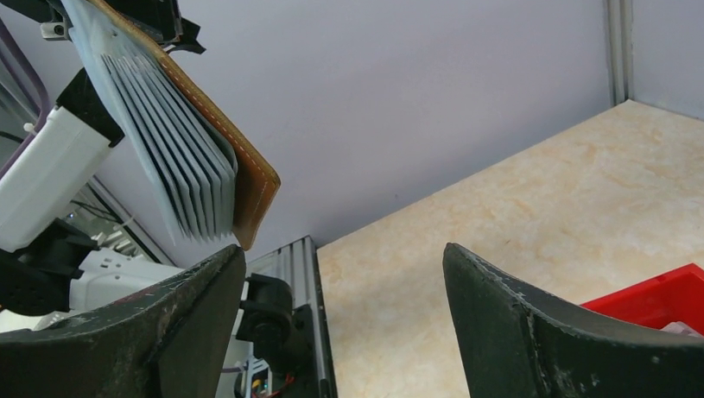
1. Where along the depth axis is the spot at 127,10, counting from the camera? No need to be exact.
23 centimeters.
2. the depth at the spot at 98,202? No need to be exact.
70 centimeters.
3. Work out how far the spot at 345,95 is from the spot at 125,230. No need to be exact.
51 centimeters.
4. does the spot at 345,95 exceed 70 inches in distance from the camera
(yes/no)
No.
